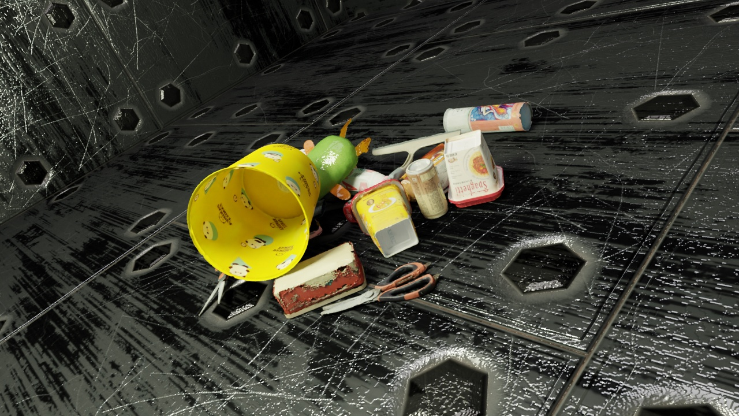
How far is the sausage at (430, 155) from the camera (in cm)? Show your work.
Opposite edges: (401, 176), (446, 172)
True span across the view ≈ 11.1 cm
Apparent span = √((446 − 401)² + (176 − 172)²) = 45 px
Focal length ≈ 530 px
Distance from the camera = focal length × true span / apparent span = 530 × 11.1 / 45 = 130.7 cm
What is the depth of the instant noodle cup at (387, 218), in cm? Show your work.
Opposite edges: (370, 187), (399, 252)
True span across the view ≈ 14.3 cm
Apparent span = √((399 − 370)² + (252 − 187)²) = 71 px
Distance from the camera = focal length × true span / apparent span = 530 × 14.3 / 71 = 106.7 cm
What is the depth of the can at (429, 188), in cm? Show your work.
Opposite edges: (416, 160), (438, 218)
True span across the view ≈ 12.7 cm
Apparent span = √((438 − 416)² + (218 − 160)²) = 62 px
Distance from the camera = focal length × true span / apparent span = 530 × 12.7 / 62 = 108.6 cm
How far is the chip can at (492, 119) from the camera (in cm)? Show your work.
Opposite edges: (442, 121), (532, 115)
True span across the view ≈ 22.4 cm
Apparent span = √((532 − 442)² + (121 − 115)²) = 90 px
Distance from the camera = focal length × true span / apparent span = 530 × 22.4 / 90 = 131.9 cm
